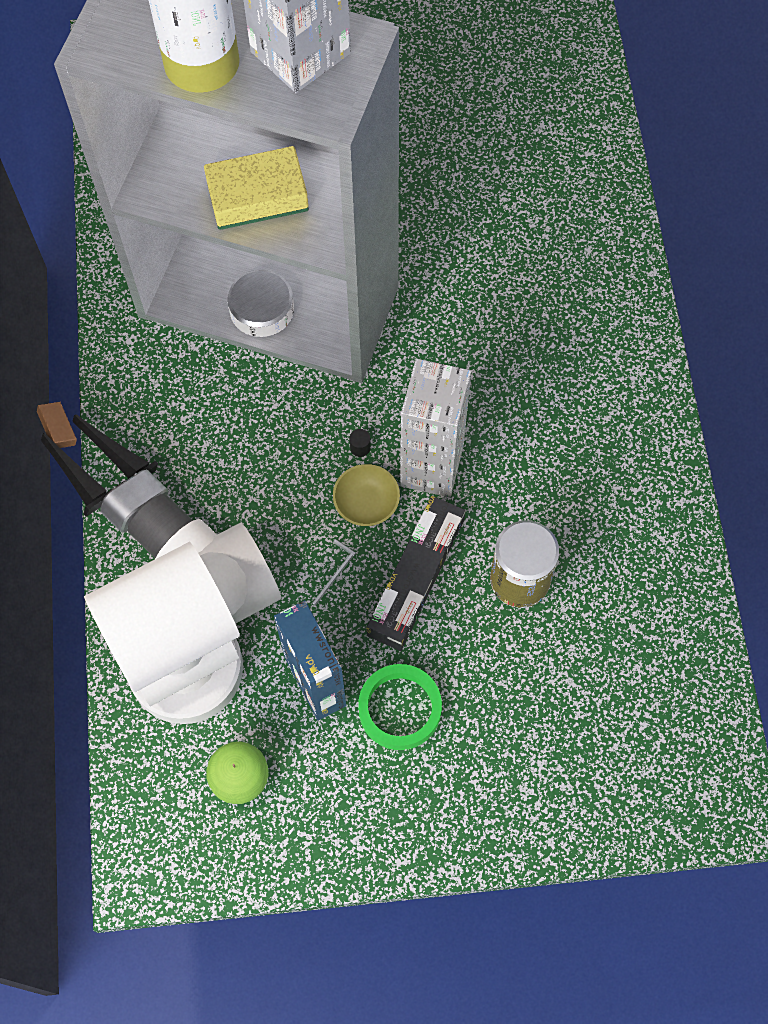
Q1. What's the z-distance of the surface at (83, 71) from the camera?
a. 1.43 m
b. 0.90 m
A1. a. 1.43 m

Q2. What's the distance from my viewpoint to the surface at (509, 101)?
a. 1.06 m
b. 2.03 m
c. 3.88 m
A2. b. 2.03 m

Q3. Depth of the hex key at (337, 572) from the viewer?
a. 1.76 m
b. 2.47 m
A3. a. 1.76 m

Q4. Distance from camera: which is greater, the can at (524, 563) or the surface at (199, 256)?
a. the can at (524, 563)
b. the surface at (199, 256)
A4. b. the surface at (199, 256)

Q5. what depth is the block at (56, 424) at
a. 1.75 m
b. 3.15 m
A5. a. 1.75 m

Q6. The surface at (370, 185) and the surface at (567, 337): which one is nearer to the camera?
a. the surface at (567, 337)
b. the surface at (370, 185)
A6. b. the surface at (370, 185)

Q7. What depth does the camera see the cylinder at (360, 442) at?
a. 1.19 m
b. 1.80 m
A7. b. 1.80 m

